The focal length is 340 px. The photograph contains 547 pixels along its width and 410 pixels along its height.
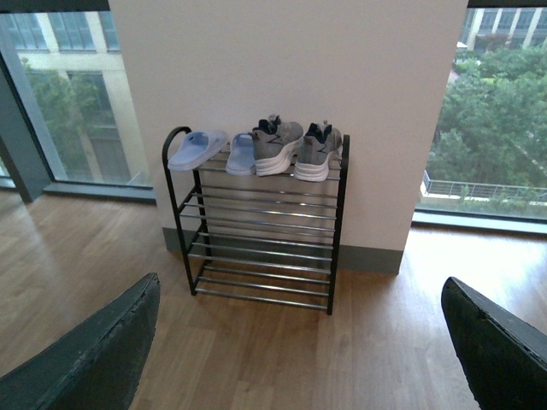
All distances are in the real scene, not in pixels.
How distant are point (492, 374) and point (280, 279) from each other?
1.21m

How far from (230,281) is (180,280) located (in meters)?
0.21

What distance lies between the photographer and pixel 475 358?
0.280ft

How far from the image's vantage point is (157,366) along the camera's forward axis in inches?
39.32

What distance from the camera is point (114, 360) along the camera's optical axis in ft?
0.25

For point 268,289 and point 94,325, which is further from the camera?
point 268,289

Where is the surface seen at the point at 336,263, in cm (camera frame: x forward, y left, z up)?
(106.6, -19.6, -17.0)

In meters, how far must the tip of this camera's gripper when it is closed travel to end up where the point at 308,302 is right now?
1.13

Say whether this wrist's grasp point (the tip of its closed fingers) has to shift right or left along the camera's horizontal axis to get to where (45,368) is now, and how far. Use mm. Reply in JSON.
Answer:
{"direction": "left", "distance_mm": 51}

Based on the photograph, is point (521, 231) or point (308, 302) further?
point (521, 231)

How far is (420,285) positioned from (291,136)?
0.76m

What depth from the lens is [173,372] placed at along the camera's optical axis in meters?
0.98

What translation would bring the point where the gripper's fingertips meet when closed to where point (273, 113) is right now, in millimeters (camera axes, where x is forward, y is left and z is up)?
(872, 10, 297)

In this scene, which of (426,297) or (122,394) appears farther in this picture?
(426,297)

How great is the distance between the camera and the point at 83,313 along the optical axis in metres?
1.20

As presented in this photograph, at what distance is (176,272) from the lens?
4.418 feet

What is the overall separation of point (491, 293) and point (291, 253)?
2.362 ft

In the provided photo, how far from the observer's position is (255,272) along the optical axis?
50.10 inches

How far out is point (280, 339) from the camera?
3.478ft

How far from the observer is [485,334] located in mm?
81

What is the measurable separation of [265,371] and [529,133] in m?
1.25

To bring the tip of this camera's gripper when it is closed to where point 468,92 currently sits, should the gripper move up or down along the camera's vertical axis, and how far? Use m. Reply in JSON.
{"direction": "up", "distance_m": 0.441}

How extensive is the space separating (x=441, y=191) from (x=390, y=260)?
1.491 ft

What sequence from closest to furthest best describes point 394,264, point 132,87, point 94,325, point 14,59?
1. point 94,325
2. point 132,87
3. point 394,264
4. point 14,59

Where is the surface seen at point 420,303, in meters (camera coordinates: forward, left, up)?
(1.160, -0.504, -0.325)

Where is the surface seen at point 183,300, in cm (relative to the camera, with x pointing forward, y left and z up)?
(121.5, 32.3, -32.6)

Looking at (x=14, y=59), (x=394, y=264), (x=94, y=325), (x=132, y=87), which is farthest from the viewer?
(x=14, y=59)
